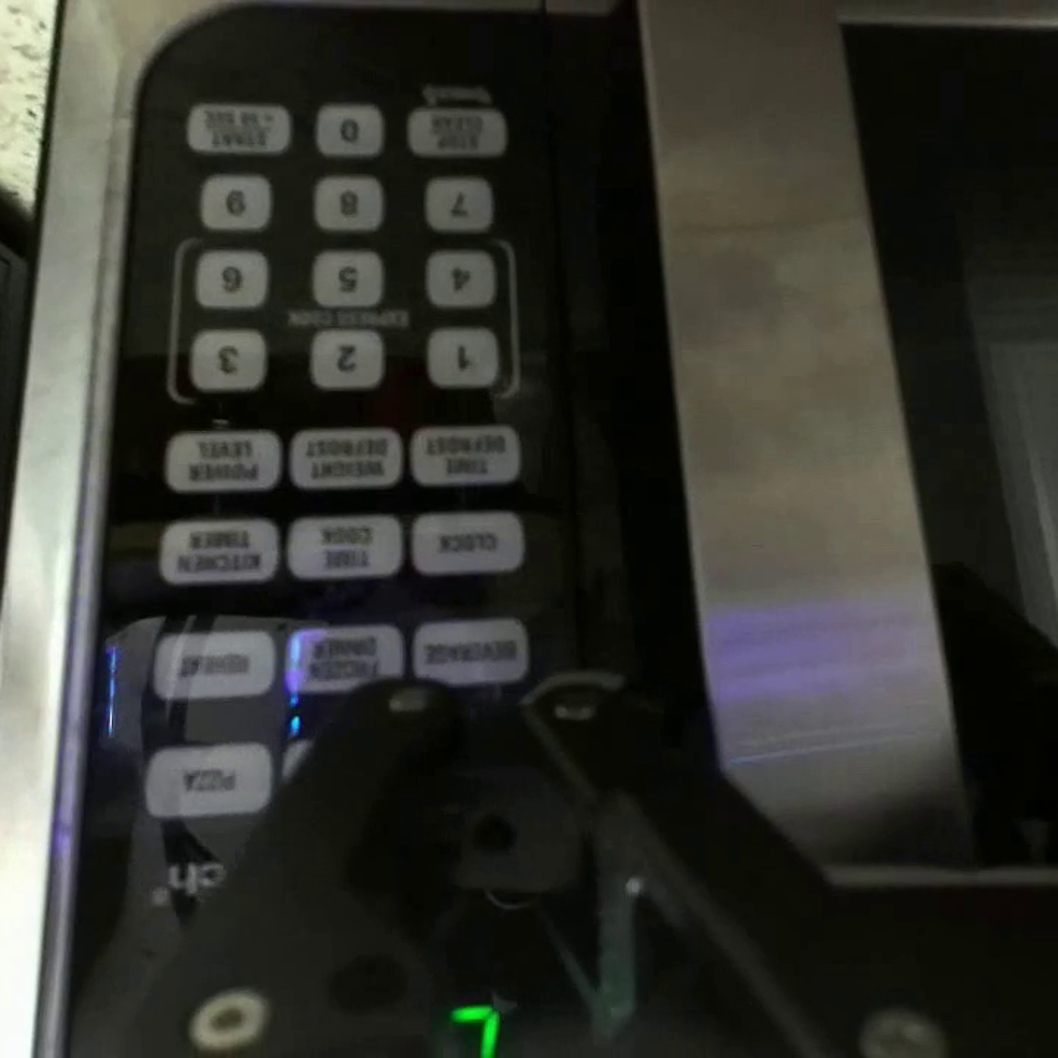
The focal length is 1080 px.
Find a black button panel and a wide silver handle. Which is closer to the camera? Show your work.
Black button panel: at (348, 398), depth ~ 17.5 cm
Wide silver handle: at (773, 293), depth ~ 14.9 cm
Comparison: 14.9 < 17.5
Closer: wide silver handle
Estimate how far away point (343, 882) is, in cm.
9.2
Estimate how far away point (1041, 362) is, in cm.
21.0
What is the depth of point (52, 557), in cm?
16.3
